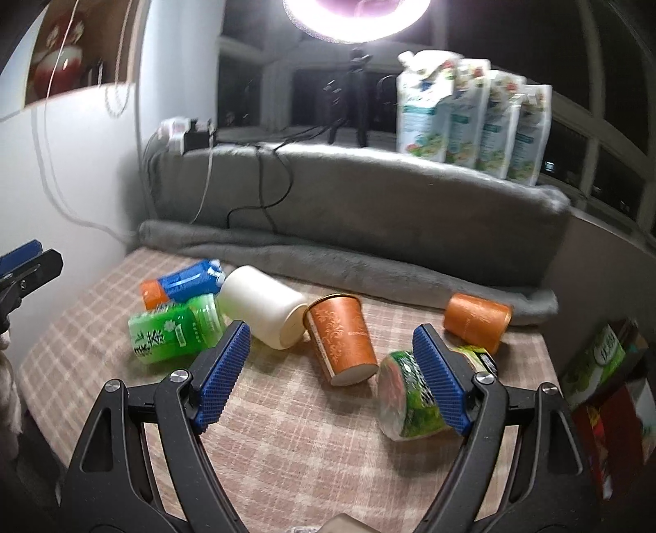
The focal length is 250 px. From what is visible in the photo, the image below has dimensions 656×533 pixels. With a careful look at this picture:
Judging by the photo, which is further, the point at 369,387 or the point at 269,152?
the point at 269,152

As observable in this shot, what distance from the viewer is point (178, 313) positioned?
0.756 feet

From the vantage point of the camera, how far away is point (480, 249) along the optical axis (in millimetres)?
335

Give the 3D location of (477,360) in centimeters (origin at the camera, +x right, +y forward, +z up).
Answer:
(12.7, 17.8, -8.7)

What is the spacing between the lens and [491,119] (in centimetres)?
33.2

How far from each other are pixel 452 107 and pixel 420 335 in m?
0.416

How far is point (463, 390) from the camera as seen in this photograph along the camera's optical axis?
0.066 m

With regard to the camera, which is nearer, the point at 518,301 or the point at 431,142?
the point at 518,301

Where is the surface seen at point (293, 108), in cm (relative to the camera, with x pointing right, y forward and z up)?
(-17.0, 101.6, 70.0)

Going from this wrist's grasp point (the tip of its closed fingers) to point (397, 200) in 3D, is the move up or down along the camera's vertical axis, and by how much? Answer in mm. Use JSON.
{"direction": "up", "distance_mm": 119}

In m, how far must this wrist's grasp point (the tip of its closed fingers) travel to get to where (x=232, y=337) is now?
0.053

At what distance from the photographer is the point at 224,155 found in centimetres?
37.7

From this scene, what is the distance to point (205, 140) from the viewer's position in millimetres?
394

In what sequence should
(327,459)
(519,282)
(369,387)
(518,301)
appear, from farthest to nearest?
(519,282) > (518,301) > (369,387) > (327,459)

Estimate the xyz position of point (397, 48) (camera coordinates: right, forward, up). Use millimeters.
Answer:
(261, 692, 812)

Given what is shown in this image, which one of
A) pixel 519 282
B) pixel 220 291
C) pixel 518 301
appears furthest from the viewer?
pixel 519 282

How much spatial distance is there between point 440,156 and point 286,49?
94.7cm

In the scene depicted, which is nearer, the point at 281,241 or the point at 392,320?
the point at 392,320

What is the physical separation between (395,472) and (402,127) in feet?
1.638

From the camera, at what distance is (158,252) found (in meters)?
0.439

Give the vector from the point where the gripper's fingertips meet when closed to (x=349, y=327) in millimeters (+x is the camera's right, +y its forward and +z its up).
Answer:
(18, 108, -29)

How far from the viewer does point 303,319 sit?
27.0cm

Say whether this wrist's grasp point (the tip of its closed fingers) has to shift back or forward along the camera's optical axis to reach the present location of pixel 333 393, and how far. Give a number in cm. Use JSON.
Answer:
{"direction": "forward", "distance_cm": 10.3}

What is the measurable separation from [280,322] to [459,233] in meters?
0.274

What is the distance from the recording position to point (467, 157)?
0.380 metres

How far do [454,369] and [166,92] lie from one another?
0.737 meters

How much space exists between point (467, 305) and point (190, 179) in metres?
0.506
